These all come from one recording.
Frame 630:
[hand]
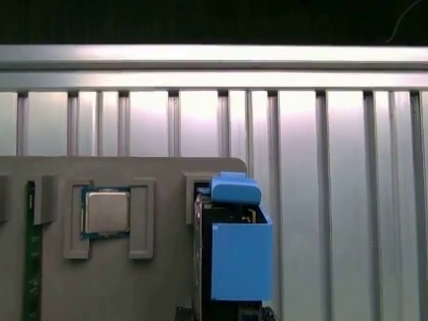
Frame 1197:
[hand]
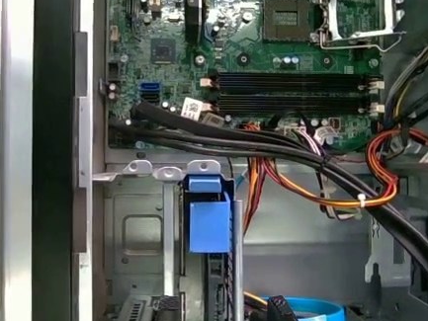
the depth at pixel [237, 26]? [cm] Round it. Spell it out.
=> Thirty-five centimetres.
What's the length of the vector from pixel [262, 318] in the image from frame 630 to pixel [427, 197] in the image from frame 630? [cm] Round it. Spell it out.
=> Twenty-four centimetres.
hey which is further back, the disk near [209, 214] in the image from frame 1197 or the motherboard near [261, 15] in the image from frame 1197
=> The motherboard.
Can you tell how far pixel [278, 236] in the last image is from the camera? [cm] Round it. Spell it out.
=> Thirty-seven centimetres.
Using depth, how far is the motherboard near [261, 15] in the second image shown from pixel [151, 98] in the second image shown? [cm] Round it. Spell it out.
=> Twelve centimetres.
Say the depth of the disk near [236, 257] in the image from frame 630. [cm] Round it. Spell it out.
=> Thirteen centimetres.
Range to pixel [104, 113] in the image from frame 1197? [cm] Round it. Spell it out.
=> Thirty-three centimetres.
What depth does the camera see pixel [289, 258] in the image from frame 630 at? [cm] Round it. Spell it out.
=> Thirty-one centimetres.
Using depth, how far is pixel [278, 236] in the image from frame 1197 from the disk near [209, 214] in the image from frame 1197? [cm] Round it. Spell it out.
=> Eighteen centimetres.
